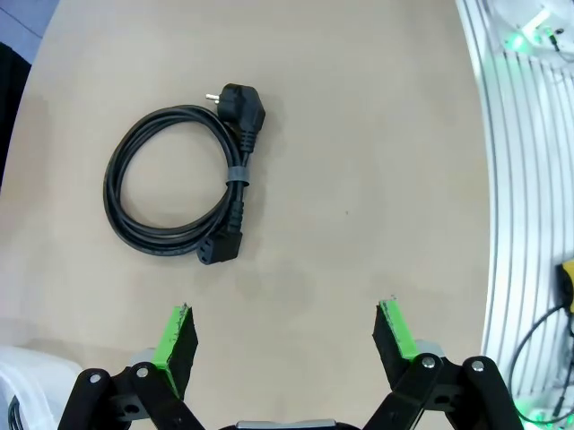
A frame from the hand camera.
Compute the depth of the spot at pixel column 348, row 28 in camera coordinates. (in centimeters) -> around 30.0 centimeters
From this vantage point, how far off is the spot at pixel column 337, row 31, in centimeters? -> around 30.1 centimeters
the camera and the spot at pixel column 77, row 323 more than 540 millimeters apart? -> no
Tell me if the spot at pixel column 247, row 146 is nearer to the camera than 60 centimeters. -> yes
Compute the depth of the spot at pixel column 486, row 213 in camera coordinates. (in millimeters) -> around 270 millimeters
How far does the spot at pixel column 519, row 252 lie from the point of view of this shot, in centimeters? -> around 39.9 centimeters
